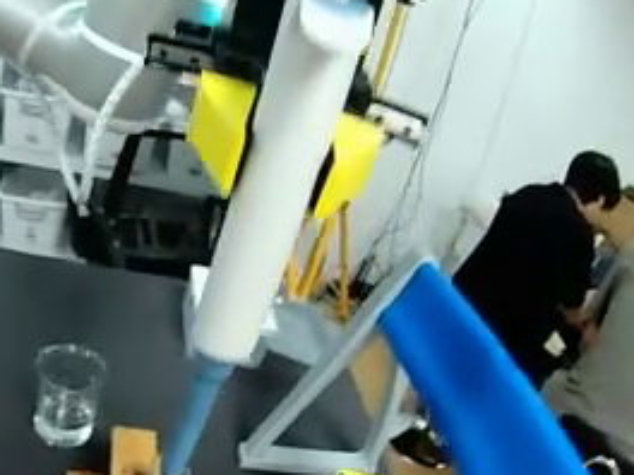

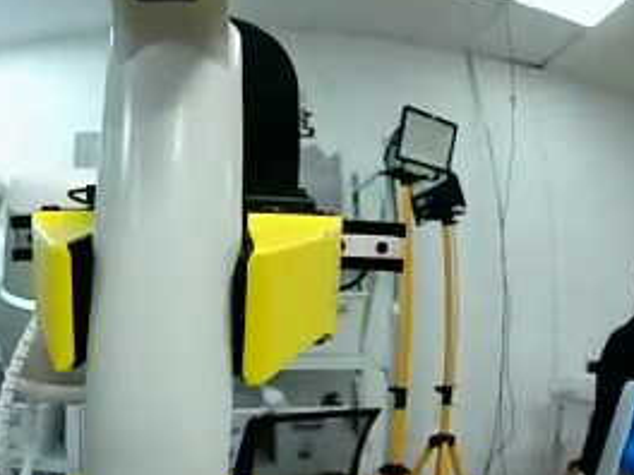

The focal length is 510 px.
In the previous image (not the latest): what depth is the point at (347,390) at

Depth: 68.1 centimeters.

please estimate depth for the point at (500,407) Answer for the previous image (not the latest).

Estimated at 29.5 centimeters.

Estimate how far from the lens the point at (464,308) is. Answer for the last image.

It's roughly 253.9 centimeters from the lens.

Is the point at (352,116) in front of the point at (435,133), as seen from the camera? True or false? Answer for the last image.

False.

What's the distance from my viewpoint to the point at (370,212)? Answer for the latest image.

It's roughly 245.7 centimeters from the lens.

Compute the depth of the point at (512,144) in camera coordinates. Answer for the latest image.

Maybe 280.2 centimeters.

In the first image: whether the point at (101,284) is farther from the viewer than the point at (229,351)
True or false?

True.

